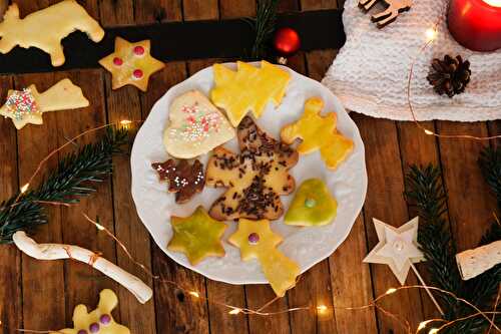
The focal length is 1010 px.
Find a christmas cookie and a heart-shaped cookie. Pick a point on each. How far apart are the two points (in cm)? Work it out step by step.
Christmas cookie: at (252, 176), depth ≈ 92.5 cm
Heart-shaped cookie: at (194, 126), depth ≈ 92.0 cm
Gap in the image plane ≈ 6.9 cm
Depth gap = 92.5 - 92.0 = 0.5 cm
Distance = sqrt(gap in the image plane^2 + depth gap^2) = sqrt(6.9^2 + 0.5^2) = 6.9 cm
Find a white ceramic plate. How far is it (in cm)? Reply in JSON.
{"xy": [304, 170], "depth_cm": 93.3}
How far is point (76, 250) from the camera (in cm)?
92.2
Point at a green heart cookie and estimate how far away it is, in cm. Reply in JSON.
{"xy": [312, 205], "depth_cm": 90.3}
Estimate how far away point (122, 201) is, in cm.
95.2
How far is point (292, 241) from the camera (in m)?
0.917
